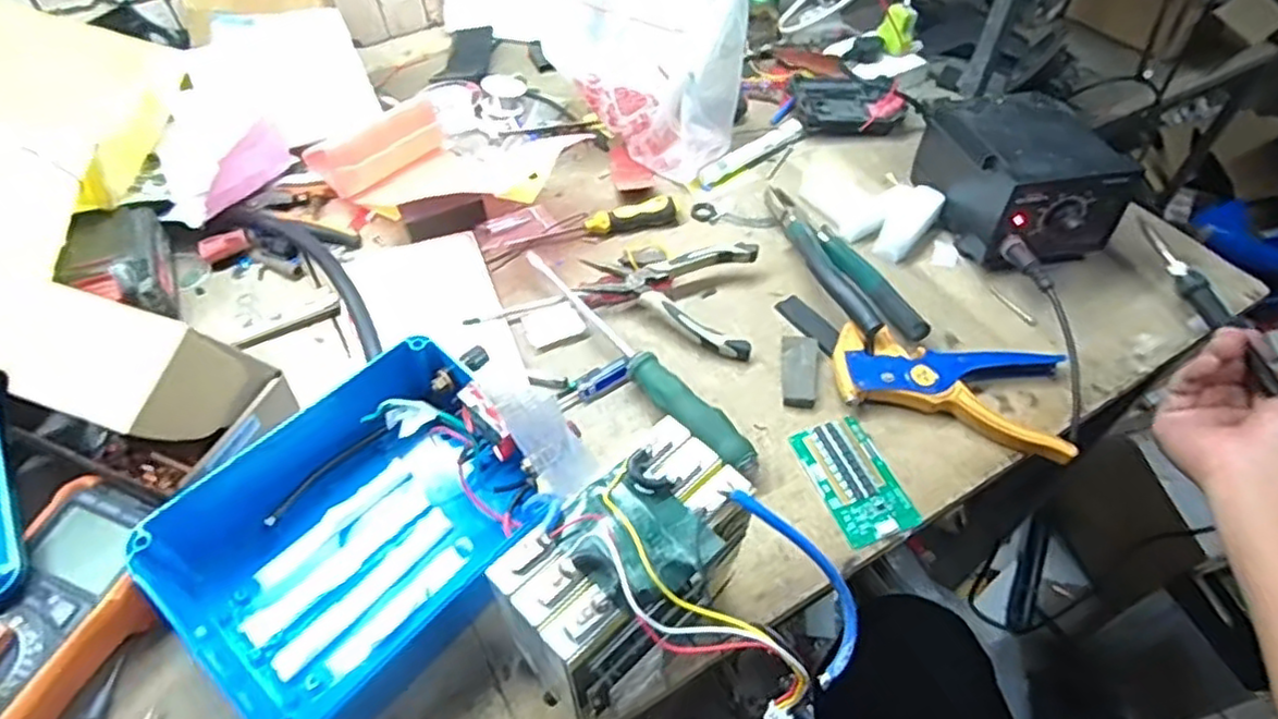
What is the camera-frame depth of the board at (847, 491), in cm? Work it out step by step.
Edge pixels: (820, 423), (889, 537)
True span parallel to the image plane ~ 9.1 cm
Span in the image = sqrt((889 - 820)**2 + (537 - 423)**2) = 133 px
Focal length ~ 710 px
Distance from the camera = focal length * true span / span in the image = 710 * 9.1 / 133 = 48.6 cm
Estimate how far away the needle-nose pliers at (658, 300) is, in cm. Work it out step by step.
Edge pixels: (581, 259), (749, 358)
True span parallel to the image plane ~ 15.7 cm
Span in the image = sqrt((749 - 581)**2 + (358 - 259)**2) = 195 px
Distance from the camera = focal length * true span / span in the image = 710 * 15.7 / 195 = 57.2 cm
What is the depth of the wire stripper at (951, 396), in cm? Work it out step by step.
Edge pixels: (835, 383), (1075, 447)
True span parallel to the image plane ~ 18.3 cm
Span in the image = sqrt((1075 - 835)**2 + (447 - 383)**2) = 248 px
Distance from the camera = focal length * true span / span in the image = 710 * 18.3 / 248 = 52.4 cm
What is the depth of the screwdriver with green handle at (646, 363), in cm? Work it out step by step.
Edge pixels: (527, 259), (757, 454)
True span parallel to the image plane ~ 22.8 cm
Span in the image = sqrt((757 - 527)**2 + (454 - 259)**2) = 302 px
Distance from the camera = focal length * true span / span in the image = 710 * 22.8 / 302 = 53.6 cm
